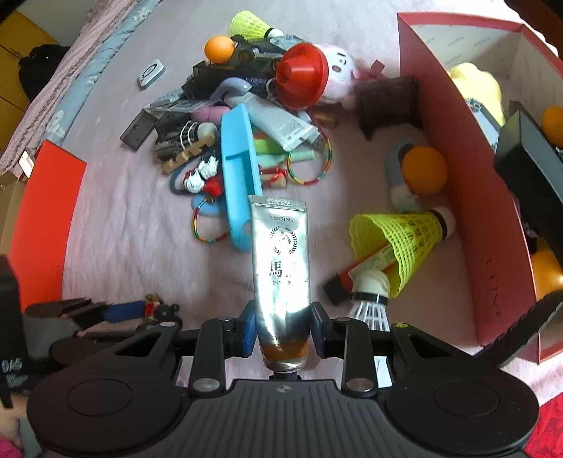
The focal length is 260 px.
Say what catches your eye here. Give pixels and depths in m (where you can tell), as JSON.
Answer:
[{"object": "black box", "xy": [528, 169]}, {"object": "silver tube", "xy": [282, 261], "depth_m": 0.130}, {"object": "red lid", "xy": [42, 218]}, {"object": "red box", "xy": [468, 197], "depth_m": 0.148}]

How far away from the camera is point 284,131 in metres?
0.23

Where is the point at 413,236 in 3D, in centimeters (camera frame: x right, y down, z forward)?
(8.4, -0.6, 15.6)

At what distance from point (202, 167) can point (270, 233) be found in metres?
0.17

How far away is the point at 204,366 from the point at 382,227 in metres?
0.13

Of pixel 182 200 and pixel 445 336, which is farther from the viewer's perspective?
pixel 182 200

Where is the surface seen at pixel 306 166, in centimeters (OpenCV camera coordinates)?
(2.0, -7.3, 23.5)

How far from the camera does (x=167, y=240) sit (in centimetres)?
26.9

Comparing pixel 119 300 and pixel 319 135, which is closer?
pixel 319 135

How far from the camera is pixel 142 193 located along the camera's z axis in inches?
12.02

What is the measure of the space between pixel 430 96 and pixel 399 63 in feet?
0.42

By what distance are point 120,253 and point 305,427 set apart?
331 millimetres

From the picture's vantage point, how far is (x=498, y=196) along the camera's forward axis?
0.11 meters

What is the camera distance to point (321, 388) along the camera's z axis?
0.06 m

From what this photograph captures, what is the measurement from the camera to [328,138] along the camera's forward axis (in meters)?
0.24

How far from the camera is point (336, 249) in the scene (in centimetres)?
20.9

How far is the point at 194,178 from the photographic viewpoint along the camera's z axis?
0.25m

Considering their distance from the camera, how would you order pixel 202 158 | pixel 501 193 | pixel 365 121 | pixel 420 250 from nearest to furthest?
1. pixel 501 193
2. pixel 420 250
3. pixel 365 121
4. pixel 202 158
